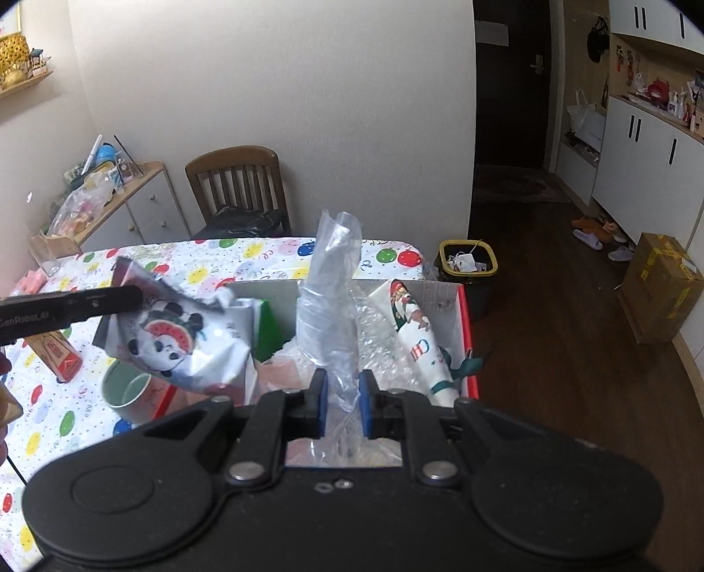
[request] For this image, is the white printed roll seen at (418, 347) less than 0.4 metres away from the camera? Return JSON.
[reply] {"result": true}
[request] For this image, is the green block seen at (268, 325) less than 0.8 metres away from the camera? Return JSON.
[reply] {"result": true}
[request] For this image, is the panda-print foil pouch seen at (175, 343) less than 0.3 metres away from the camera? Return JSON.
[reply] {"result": true}
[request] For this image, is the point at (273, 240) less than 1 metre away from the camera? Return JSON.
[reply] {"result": true}
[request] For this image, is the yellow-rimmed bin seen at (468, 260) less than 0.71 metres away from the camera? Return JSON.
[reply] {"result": false}
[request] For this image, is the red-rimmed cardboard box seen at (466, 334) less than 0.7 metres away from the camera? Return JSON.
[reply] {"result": true}
